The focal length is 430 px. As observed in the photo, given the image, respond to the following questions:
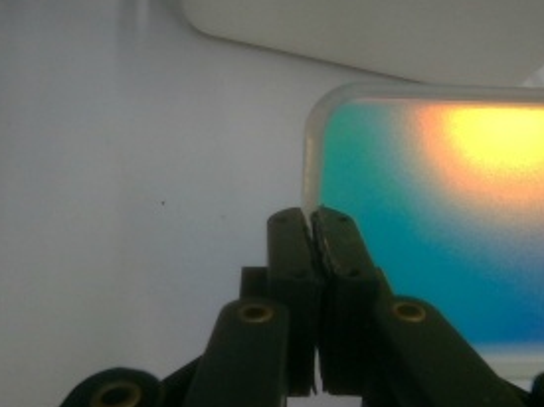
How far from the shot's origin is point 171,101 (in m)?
0.23

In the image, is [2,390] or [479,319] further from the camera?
[2,390]

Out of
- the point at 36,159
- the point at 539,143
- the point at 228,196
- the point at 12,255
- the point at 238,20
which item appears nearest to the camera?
the point at 539,143

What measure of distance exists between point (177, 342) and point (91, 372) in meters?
0.03

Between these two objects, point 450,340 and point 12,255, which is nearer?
point 450,340

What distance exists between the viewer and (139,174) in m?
0.20

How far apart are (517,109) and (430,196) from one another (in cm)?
2.4

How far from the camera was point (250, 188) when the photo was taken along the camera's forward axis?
0.22 metres

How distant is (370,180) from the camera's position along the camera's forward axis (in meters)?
0.10

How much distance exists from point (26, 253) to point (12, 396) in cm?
5.2

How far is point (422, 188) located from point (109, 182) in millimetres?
146

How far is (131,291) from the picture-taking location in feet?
0.57

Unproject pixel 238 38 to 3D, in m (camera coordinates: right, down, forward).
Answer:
(-0.020, -0.099, 0.260)

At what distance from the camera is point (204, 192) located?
0.686 ft

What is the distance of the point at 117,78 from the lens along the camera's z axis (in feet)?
0.73

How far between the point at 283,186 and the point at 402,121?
13.9 centimetres

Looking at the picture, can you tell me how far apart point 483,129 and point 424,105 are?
0.043 ft

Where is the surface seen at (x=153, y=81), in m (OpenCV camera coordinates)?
(-0.063, -0.065, 0.230)

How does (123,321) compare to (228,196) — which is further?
(228,196)

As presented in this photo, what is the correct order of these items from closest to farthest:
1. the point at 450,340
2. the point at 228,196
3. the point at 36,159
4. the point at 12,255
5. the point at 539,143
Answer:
the point at 450,340 < the point at 539,143 < the point at 12,255 < the point at 36,159 < the point at 228,196

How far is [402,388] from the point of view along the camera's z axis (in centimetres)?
5.6

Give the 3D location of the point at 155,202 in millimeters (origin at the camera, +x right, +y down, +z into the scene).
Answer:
(-54, 0, 198)

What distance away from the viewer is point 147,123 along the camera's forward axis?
0.22 meters
